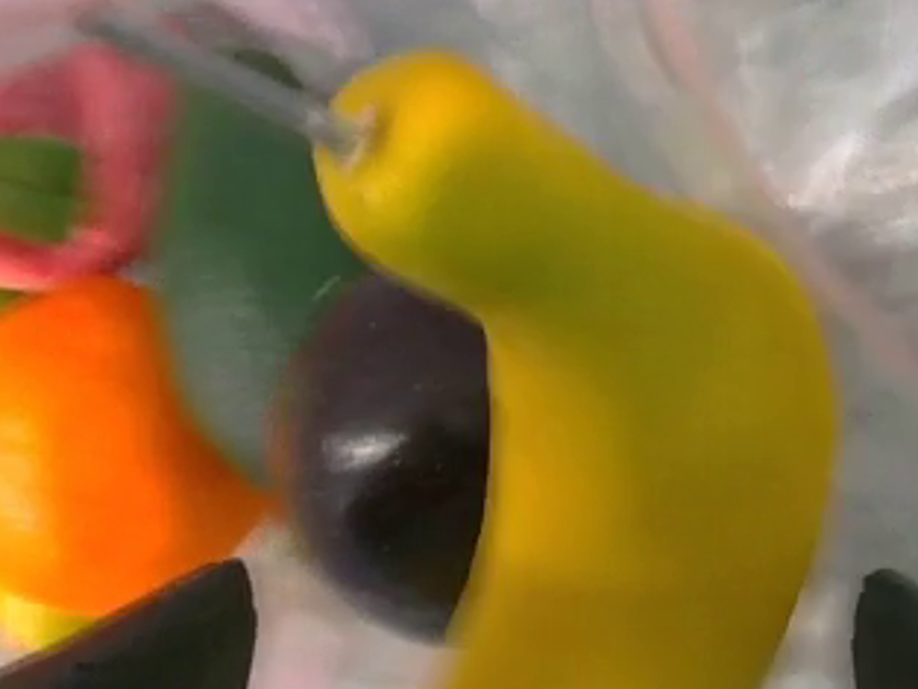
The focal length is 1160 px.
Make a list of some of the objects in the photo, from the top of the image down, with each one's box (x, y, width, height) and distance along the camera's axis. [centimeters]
1. green avocado: [153, 88, 217, 396], 20.1 cm
2. dark purple plum: [270, 276, 220, 363], 15.8 cm

